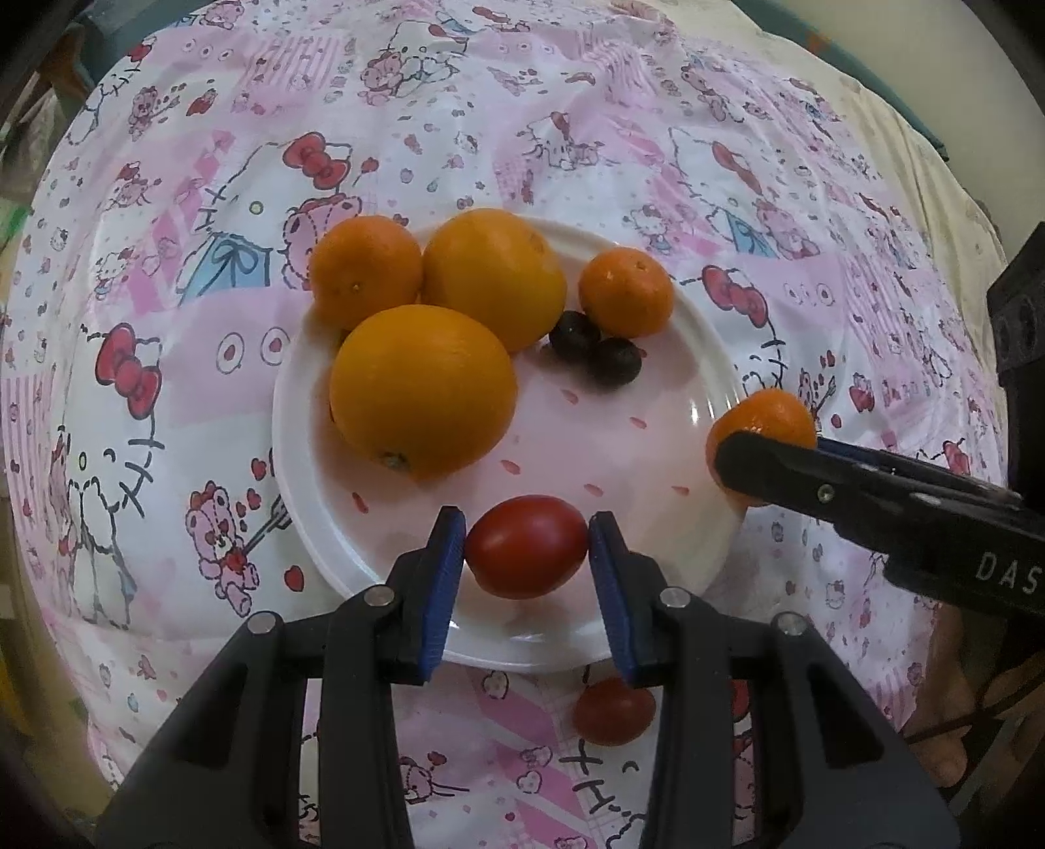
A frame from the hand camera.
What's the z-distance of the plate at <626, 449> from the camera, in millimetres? The depth is 177 millimetres.
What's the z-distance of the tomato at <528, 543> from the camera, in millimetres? The depth is 109 millimetres.
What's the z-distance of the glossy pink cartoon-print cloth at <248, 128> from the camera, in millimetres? The depth is 178 millimetres.
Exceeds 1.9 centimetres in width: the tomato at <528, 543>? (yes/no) yes
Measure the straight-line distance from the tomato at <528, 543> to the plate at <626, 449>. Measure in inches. Approximately 3.3 inches.
